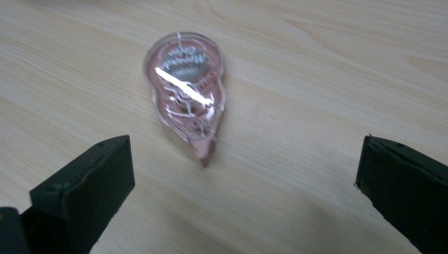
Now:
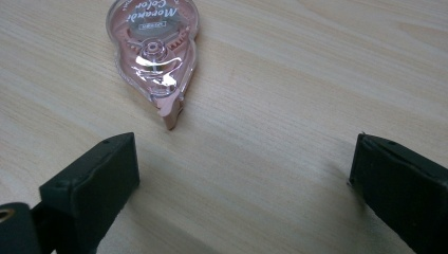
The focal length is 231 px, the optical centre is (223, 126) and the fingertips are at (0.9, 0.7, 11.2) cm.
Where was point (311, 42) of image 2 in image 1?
[326, 79]
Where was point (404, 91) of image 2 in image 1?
[416, 125]
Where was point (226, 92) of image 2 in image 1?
[252, 130]
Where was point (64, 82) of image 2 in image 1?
[108, 122]
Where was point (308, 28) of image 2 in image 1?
[323, 64]
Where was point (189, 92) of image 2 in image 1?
[219, 131]
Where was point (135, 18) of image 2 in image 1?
[170, 65]
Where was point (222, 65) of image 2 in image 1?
[247, 103]
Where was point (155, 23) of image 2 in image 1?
[187, 69]
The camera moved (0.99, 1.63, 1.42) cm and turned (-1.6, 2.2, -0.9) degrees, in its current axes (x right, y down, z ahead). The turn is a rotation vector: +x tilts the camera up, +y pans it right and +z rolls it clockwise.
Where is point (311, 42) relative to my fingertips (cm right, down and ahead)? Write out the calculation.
Match in image 1: (326, 79)
Lens distortion: small
Without the rotation = (326, 79) rotated by (1.6, -2.2, 0.9) degrees = (317, 75)
Parallax in y = 75 - 42 = 33 px
Pixels from centre = 75 - 126 = -51 px
Depth = (focal length * move down - pixels from centre * move ahead) / parallax = (231 * 1.63 - (-51) * 1.42) / 33 = (376.53 - (-72.42)) / 33 = 448.95 / 33 = 13.6 cm
Right of the camera = (x - centre x) * depth / focal length = (311 - 223) * 13.6 / 231 = 5.2 cm
Down from the camera = (y - centre y) * depth / focal length = (42 - 126) * 13.6 / 231 = -4.9 cm
From the fingertips = (right, down, depth) - fingertips = (5.2, -4.9, 13.6) - (0.9, 0.7, 11.2) = (4.3, -5.6, 2.4) cm
Between the fingers? no
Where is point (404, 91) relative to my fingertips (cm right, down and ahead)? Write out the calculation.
Match in image 1: (416, 125)
Lens distortion: small
Without the rotation = (416, 125) rotated by (1.6, -2.2, 0.9) degrees = (402, 122)
Parallax in y = 122 - 91 = 31 px
Pixels from centre = 122 - 126 = -4 px
Depth = (focal length * move down - pixels from centre * move ahead) / parallax = (231 * 1.63 - (-4) * 1.42) / 31 = (376.53 - (-5.68)) / 31 = 382.21 / 31 = 12.3 cm
Right of the camera = (x - centre x) * depth / focal length = (404 - 223) * 12.3 / 231 = 9.6 cm
Down from the camera = (y - centre y) * depth / focal length = (91 - 126) * 12.3 / 231 = -1.9 cm
From the fingertips = (right, down, depth) - fingertips = (9.6, -1.9, 12.3) - (0.9, 0.7, 11.2) = (8.7, -2.6, 1.1) cm
Between the fingers? no
